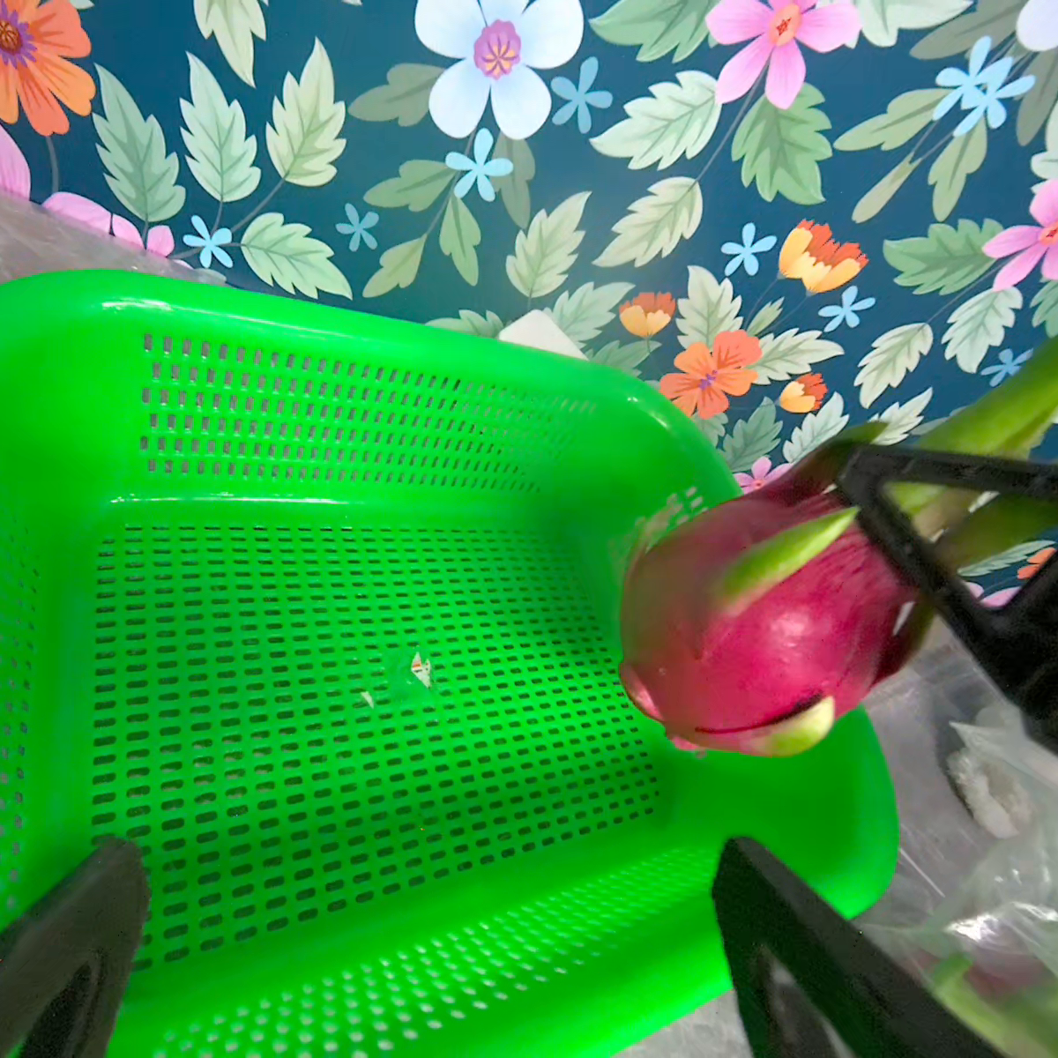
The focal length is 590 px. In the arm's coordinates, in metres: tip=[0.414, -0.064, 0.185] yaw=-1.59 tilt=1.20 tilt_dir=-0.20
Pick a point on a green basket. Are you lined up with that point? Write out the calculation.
Green basket: pixel (207, 497)
Going straight down, the gripper lands at: (247, 972)
Error right in the picture ≈ -0.060 m
Error up in the picture ≈ 0.186 m
Picture right, in the arm's axes = (cos(yaw), sin(yaw)) = (cos(-1.59), sin(-1.59)) = (-0.019, -1.000)
Picture up, in the arm's axes = (-sin(yaw), cos(yaw)) = (1.000, -0.019)
Move = error right × picture right + error up × picture up = -0.060 × (-0.019, -1.000) + 0.186 × (1.000, -0.019) = (0.187, 0.056) m
Goal = tip + move = (0.414, -0.064) + (0.187, 0.056) = (0.601, -0.008) m
Length of the move = √(0.187² + 0.056²) = 0.195 m
Lined up (within 0.02 m)? 0.195 ≥ 0.02, so no
